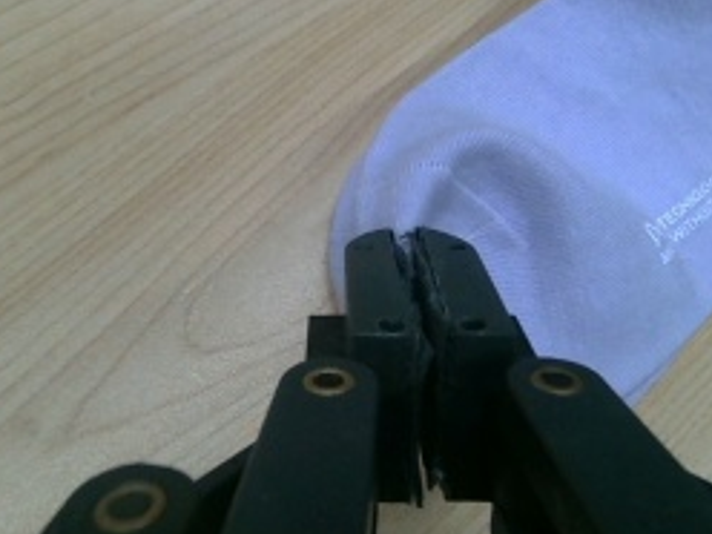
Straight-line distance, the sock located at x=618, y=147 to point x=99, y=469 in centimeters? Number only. 13.0
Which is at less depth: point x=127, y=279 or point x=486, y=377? point x=486, y=377
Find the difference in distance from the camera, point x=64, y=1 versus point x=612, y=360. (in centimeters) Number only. 4.2
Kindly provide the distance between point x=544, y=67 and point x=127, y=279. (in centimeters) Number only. 10.6
